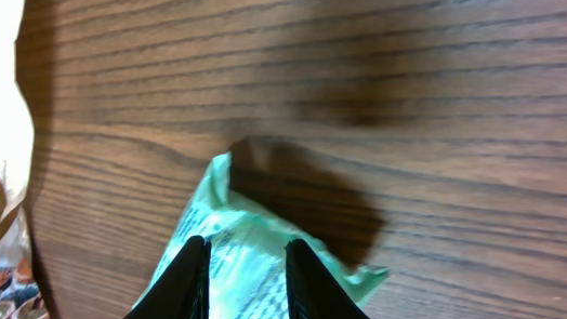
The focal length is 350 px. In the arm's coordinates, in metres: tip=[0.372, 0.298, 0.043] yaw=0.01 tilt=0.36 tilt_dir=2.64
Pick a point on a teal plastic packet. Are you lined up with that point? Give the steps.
Teal plastic packet: pixel (245, 230)
Where the gripper would land: (296, 185)
Gap right in the image ≈ -0.011 m
Gap up in the image ≈ -0.007 m
Image right, in the arm's axes = (cos(yaw), sin(yaw)) = (cos(0.01), sin(0.01)) = (1.000, 0.010)
Image up, in the arm's axes = (-sin(yaw), cos(yaw)) = (-0.010, 1.000)
Move = gap right × image right + gap up × image up = -0.011 × (1.000, 0.010) + (-0.007) × (-0.010, 1.000) = (-0.011, -0.007) m
Goal = tip + move = (0.372, 0.298) + (-0.011, -0.007) = (0.361, 0.291) m
Length of the move = √((-0.011)² + (-0.007)²) = 0.013 m
Lined up (within 0.02 m)? 0.013 < 0.02, so yes
